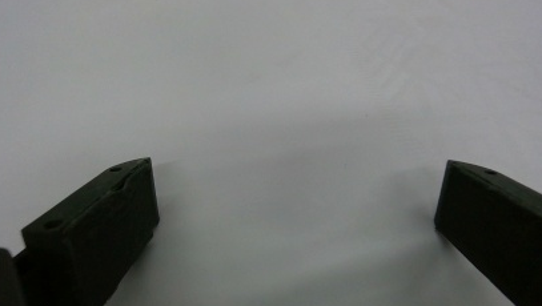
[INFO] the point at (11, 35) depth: 6in
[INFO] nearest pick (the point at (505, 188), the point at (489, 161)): The point at (505, 188)
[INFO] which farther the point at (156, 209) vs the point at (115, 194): The point at (156, 209)
